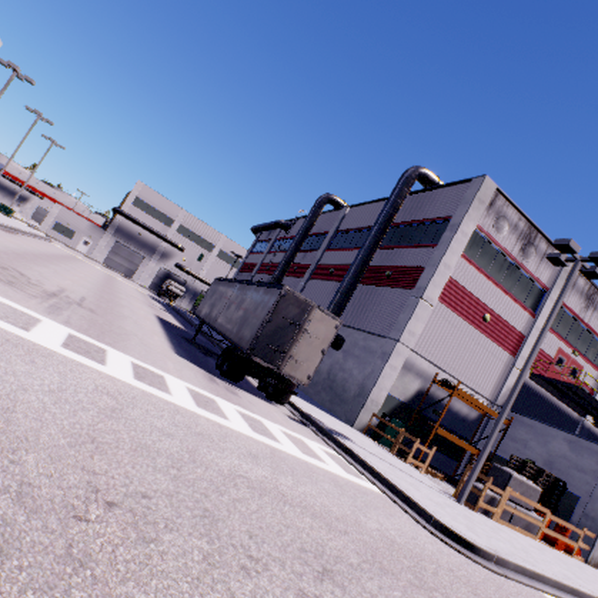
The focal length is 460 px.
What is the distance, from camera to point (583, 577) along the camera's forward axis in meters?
13.1

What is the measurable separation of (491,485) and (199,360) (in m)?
11.9

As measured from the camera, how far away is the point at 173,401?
917 centimetres

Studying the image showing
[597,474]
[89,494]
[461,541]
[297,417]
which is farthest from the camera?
[597,474]

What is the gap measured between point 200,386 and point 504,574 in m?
8.59

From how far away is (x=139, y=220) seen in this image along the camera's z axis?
261ft

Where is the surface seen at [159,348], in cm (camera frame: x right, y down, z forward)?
(-458, 170, 1558)

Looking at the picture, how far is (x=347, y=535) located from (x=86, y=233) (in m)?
80.5

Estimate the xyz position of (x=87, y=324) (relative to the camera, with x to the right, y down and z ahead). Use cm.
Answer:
(-564, 73, 1287)

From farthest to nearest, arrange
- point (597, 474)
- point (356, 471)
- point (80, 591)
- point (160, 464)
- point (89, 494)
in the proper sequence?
point (597, 474) > point (356, 471) > point (160, 464) > point (89, 494) > point (80, 591)

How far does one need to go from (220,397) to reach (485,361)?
1802 cm

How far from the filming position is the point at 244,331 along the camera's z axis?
17.7 metres

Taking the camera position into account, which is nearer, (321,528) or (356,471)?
(321,528)

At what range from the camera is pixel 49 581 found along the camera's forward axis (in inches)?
111

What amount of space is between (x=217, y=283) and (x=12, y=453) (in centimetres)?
2485

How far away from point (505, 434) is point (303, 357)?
14.3 m

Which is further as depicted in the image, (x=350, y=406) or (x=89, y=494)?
(x=350, y=406)

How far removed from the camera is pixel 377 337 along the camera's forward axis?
2477cm

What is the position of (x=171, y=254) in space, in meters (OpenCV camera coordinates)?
(-21.78, -7.52, 82.57)

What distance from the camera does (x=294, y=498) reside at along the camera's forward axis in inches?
274

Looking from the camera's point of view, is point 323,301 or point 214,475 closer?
point 214,475

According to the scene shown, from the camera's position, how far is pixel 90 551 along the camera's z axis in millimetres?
3306

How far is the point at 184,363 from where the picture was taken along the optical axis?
15461 mm
